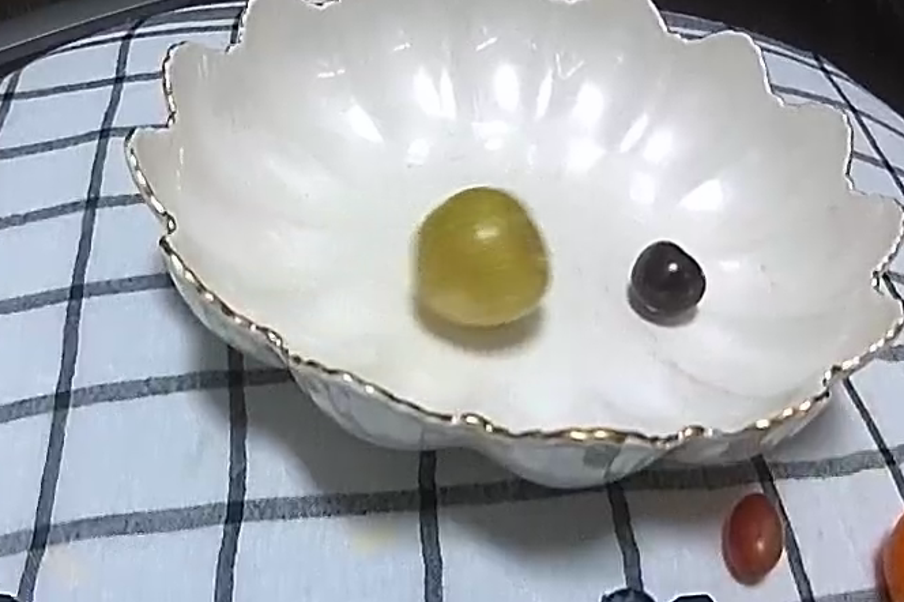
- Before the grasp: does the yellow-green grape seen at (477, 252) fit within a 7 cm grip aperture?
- yep
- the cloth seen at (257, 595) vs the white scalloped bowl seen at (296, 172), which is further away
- the white scalloped bowl
